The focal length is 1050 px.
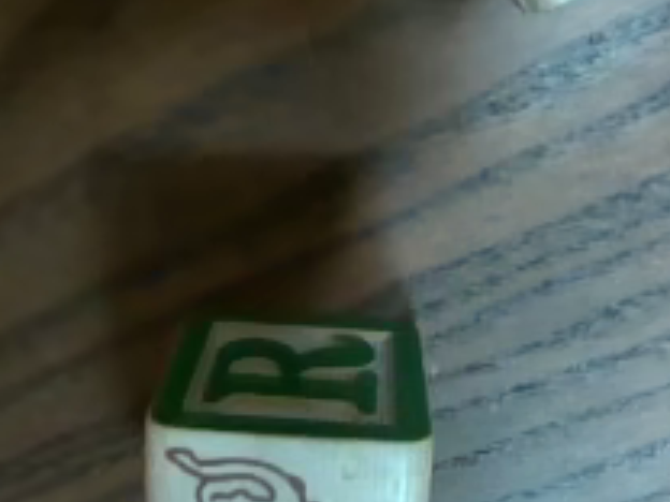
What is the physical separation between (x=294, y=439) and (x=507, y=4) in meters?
0.055

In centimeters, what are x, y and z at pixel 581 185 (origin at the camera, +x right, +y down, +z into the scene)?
(3.0, -0.8, 12.8)

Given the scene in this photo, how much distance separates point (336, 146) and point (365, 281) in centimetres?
1.8

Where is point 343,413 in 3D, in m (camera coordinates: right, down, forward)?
(0.001, 0.017, 0.111)

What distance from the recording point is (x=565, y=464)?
0.464 feet

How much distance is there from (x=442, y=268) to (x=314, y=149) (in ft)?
0.073

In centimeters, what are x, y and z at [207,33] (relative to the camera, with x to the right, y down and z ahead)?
(-1.5, -2.6, 12.2)

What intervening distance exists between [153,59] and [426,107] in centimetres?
3.3

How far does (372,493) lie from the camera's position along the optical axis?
0.354ft

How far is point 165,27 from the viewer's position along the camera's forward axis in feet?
0.401

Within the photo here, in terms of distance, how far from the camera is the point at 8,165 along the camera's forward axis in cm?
12.9

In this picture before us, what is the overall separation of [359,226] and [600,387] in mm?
38

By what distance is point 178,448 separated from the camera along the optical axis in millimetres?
107

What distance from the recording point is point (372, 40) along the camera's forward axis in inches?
4.81

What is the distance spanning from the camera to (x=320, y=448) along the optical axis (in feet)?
0.349

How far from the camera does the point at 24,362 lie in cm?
13.8

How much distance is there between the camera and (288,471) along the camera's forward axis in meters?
0.107
